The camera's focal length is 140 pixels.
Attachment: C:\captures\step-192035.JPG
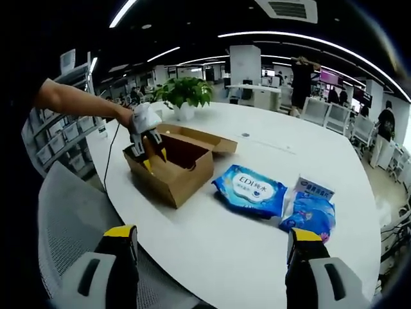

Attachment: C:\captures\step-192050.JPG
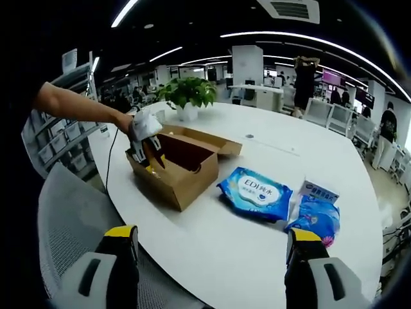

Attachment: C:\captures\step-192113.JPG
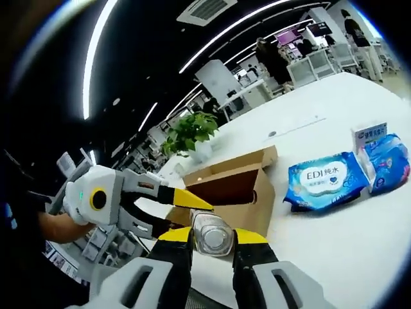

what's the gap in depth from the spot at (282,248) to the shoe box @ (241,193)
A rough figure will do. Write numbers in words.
Six inches
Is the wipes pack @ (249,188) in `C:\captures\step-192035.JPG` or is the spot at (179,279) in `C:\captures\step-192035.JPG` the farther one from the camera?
The wipes pack @ (249,188) in `C:\captures\step-192035.JPG`
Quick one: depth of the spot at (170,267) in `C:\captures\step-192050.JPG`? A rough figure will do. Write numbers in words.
Eight inches
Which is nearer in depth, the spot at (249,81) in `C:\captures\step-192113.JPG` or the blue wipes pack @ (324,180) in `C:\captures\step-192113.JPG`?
The blue wipes pack @ (324,180) in `C:\captures\step-192113.JPG`
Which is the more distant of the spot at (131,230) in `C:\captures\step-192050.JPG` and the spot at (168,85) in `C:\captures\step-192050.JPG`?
The spot at (168,85) in `C:\captures\step-192050.JPG`
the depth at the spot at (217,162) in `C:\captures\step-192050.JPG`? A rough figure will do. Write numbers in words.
Fourteen inches
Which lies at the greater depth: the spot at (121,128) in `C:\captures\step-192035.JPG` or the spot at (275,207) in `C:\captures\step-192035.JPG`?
The spot at (121,128) in `C:\captures\step-192035.JPG`
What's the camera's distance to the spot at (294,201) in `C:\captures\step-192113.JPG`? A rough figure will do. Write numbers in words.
Eight inches
